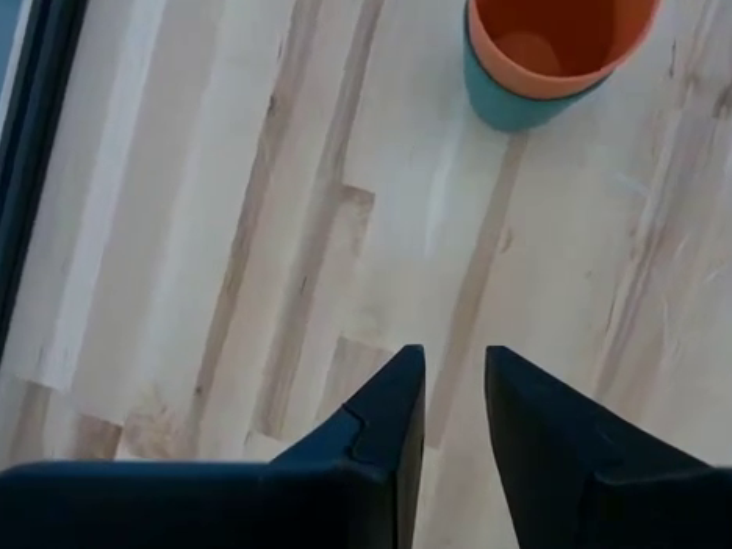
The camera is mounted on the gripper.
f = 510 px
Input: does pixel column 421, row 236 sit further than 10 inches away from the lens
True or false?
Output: True
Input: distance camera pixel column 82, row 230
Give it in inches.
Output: 14.7
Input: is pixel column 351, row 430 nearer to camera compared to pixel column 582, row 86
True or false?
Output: True
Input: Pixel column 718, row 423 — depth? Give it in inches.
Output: 12.7
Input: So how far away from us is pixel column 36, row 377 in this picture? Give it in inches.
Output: 15.0
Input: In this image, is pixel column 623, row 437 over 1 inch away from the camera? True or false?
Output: True
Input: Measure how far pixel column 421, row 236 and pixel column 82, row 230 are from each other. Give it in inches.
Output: 9.5
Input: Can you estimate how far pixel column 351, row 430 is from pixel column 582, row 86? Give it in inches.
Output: 8.0
